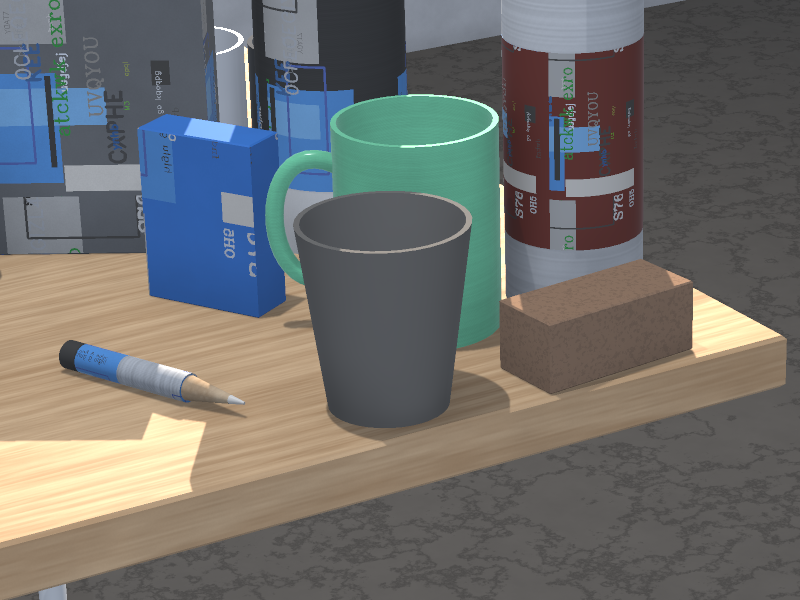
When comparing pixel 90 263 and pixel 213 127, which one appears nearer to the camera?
pixel 213 127

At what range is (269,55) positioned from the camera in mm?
1485

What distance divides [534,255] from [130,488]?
28.7 centimetres

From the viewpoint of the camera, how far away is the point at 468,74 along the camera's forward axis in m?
4.684

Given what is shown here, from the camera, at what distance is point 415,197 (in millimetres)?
1321

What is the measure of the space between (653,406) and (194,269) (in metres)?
0.270

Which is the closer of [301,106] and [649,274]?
[649,274]

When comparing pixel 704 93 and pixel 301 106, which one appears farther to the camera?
pixel 704 93

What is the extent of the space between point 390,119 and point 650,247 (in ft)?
8.100

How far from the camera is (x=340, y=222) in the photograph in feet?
4.335

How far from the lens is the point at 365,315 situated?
4.145 ft

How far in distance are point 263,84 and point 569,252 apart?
0.716ft

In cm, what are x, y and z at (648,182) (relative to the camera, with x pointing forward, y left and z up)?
(412.4, -39.2, 18.6)

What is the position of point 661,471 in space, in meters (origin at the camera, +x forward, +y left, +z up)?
(3.162, -0.317, -0.208)

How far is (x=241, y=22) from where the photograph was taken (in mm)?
4634

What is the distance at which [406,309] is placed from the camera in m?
1.262

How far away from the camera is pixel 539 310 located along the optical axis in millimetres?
1328

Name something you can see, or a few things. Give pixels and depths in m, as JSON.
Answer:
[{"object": "box", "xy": [209, 214], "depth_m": 1.424}, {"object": "marker", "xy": [140, 374], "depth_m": 1.337}]
